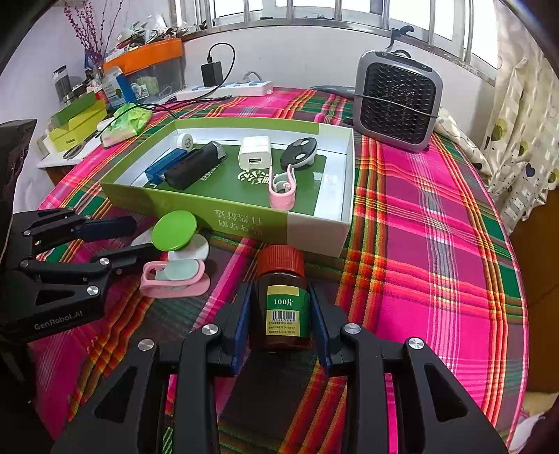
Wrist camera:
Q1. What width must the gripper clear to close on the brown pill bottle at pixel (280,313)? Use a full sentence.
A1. The span of the brown pill bottle at pixel (280,313) from edge to edge is 27 millimeters.

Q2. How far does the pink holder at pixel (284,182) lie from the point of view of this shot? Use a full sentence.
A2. Along the camera's viewing axis, the pink holder at pixel (284,182) is 175 millimeters out.

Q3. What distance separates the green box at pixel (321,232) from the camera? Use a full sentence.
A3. The green box at pixel (321,232) lies at roughly 127 millimeters from the camera.

